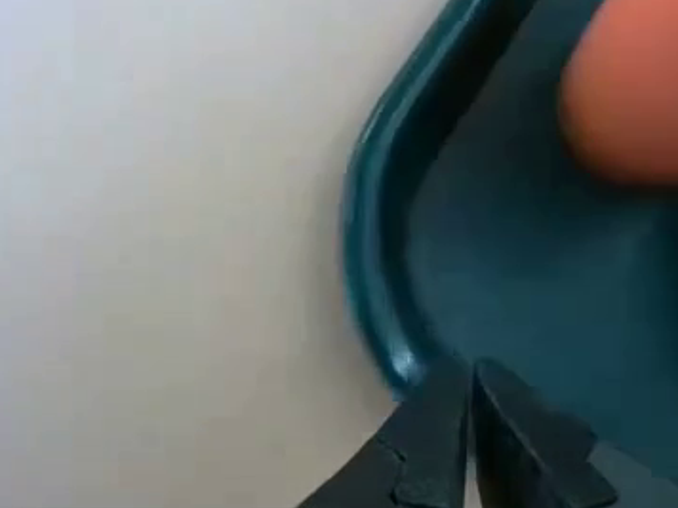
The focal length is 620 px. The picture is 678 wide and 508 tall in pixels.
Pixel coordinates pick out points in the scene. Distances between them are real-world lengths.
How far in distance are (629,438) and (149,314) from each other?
147 millimetres

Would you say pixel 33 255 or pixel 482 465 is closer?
pixel 482 465

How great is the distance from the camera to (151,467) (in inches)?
6.54

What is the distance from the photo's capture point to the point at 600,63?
0.156 m

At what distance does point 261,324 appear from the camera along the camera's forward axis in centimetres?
17.5

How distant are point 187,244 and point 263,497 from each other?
7.2 cm

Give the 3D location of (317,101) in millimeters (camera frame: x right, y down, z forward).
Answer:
(-6, -45, 185)

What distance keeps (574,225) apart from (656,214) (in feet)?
0.093

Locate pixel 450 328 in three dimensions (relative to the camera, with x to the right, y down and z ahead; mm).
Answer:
(33, 22, 180)

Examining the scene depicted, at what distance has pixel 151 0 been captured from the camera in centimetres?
18.3

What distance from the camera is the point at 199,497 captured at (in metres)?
0.167

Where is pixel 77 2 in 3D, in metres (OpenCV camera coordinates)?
(-0.071, -0.068, 0.180)

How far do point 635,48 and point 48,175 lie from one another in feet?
0.499

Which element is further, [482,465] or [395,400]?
[395,400]

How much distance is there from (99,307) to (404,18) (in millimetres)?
122

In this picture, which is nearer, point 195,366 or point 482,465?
point 482,465

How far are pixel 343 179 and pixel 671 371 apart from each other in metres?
0.120

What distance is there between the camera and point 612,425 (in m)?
0.180

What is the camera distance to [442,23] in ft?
0.611

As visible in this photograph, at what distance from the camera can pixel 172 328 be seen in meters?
0.172

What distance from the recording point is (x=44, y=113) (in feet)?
0.574
